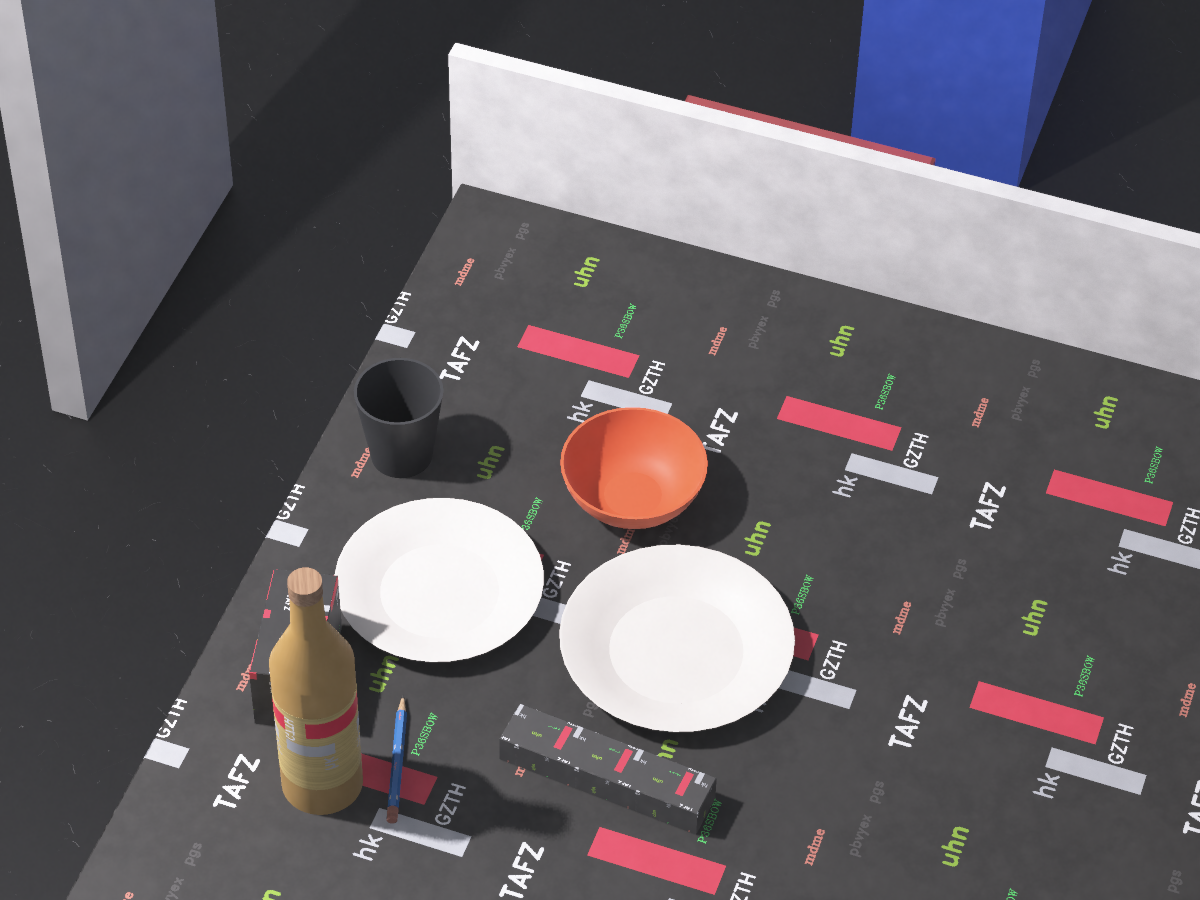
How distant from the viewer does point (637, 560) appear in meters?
3.224

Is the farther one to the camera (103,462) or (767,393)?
(103,462)

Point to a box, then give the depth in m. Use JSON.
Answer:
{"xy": [607, 768], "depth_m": 3.045}

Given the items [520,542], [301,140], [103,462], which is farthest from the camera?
[301,140]

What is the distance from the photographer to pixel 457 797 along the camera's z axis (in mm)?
3064

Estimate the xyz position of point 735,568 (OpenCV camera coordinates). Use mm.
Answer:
(133, 116, 3218)

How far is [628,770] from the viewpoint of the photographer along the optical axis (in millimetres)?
3044

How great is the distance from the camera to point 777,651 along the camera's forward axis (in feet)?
10.356

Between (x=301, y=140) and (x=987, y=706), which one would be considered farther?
(x=301, y=140)

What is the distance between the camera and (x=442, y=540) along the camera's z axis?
3257mm

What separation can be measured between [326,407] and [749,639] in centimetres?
152.1

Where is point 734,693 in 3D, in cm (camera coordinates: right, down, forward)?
(12.8, 23.2, 313.5)

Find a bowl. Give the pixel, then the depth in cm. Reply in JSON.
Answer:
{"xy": [633, 467], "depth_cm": 332.3}

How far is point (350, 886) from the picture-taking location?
2998 mm

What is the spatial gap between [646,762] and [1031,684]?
1.285 feet

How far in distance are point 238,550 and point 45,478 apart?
0.299 m

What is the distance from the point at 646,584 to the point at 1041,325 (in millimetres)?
539

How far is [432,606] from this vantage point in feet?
10.514

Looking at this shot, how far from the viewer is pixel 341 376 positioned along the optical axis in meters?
4.626
